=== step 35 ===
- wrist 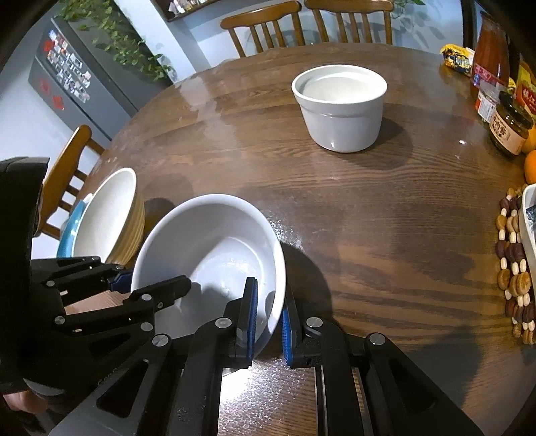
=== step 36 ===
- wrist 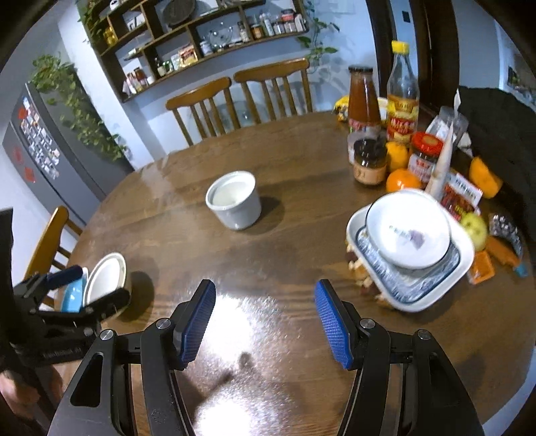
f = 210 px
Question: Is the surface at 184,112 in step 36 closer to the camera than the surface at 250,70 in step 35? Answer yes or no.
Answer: no

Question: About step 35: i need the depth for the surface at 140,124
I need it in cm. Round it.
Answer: around 43 centimeters

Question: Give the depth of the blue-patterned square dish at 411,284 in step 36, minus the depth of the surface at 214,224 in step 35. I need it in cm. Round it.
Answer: 3 centimeters

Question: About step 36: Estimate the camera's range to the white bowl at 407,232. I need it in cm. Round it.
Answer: around 22 centimeters

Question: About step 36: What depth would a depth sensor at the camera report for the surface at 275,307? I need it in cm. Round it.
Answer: around 25 centimeters

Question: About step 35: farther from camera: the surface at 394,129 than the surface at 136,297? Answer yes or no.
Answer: yes

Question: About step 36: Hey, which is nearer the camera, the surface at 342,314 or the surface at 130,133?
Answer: the surface at 342,314

